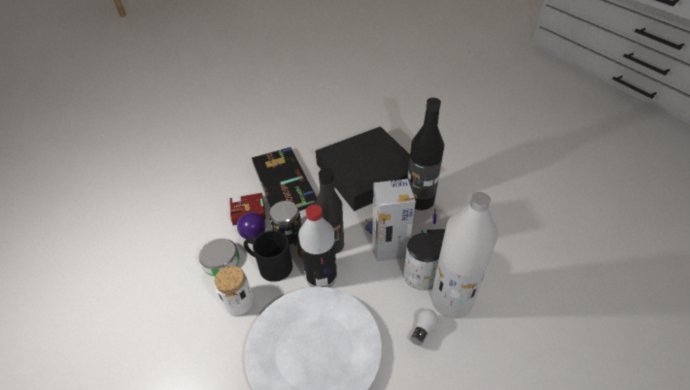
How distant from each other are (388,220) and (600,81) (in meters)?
1.12

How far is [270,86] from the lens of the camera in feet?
4.94

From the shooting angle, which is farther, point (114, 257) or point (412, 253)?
point (114, 257)

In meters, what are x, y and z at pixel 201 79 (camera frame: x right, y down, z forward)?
(-0.519, -0.421, 1.552)

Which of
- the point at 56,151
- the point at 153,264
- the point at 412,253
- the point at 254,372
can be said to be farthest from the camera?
the point at 56,151

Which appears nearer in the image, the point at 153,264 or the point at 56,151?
the point at 153,264

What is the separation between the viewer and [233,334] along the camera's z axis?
0.86 m

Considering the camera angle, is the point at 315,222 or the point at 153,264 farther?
the point at 153,264

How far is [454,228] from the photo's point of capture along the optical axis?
719mm

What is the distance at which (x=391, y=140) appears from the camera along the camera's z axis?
1196 mm

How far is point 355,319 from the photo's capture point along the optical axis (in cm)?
86.4

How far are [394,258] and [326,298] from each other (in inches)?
7.27

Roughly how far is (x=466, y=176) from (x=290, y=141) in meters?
0.53

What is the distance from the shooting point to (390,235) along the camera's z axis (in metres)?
0.91

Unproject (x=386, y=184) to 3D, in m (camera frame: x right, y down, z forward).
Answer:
(0.085, -0.021, 0.876)

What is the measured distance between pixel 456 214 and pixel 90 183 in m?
0.99

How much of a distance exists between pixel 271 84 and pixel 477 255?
1.06 meters

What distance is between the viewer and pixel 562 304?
2.907 feet

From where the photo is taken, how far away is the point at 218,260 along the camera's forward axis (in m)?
0.95

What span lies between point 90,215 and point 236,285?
52.7 cm

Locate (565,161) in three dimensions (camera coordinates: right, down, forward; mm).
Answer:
(626, -95, 1193)

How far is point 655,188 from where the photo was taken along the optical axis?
1.11 metres

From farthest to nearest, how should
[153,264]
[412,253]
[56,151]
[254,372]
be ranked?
[56,151] → [153,264] → [412,253] → [254,372]
